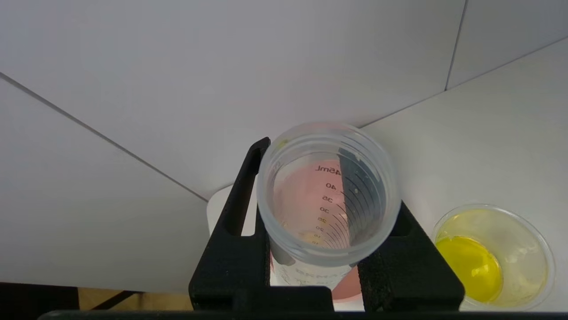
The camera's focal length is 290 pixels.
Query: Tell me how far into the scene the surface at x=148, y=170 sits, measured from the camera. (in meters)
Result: 0.36m
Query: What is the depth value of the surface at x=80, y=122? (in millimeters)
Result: 272mm
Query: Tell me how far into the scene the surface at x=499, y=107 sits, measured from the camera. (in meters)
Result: 0.38m
